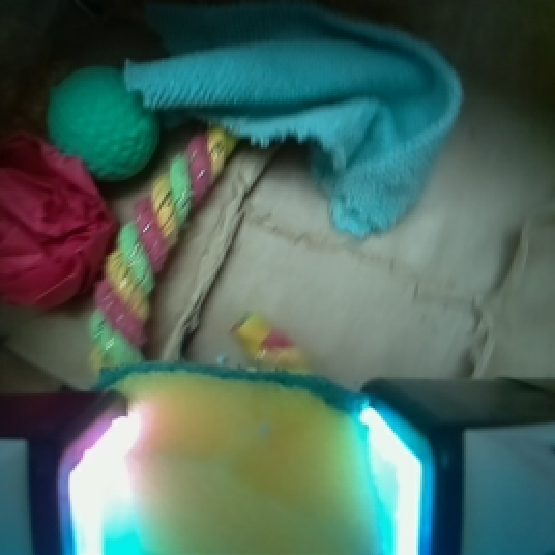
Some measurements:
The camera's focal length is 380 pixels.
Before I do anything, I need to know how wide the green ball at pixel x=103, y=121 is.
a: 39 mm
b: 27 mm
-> a
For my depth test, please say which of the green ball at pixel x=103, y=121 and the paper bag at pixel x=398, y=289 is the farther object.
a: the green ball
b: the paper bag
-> b
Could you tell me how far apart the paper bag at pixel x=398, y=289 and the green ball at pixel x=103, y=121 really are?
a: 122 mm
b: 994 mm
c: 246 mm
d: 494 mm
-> a
